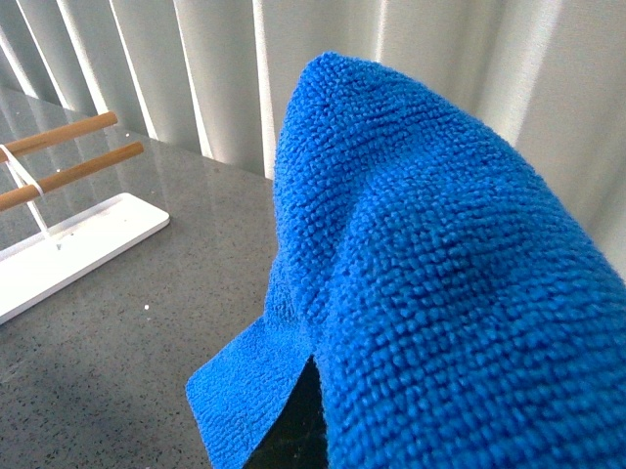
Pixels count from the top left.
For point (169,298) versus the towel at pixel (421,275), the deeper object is point (169,298).
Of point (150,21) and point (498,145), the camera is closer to point (498,145).
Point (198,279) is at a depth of 17.1 inches.
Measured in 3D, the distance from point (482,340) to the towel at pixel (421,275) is 0.5 inches.
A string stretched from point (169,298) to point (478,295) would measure 15.7 inches.
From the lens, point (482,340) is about 2.3 inches away.
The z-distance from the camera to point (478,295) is 2.4 inches.
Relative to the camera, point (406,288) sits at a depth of 2.4 inches.
